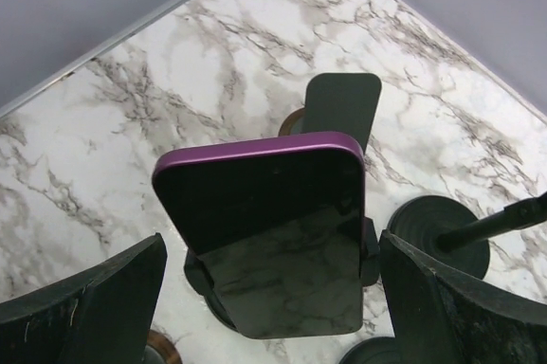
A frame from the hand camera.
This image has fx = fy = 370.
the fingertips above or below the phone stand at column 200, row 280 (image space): above
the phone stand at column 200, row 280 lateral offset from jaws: 3.2 cm to the left
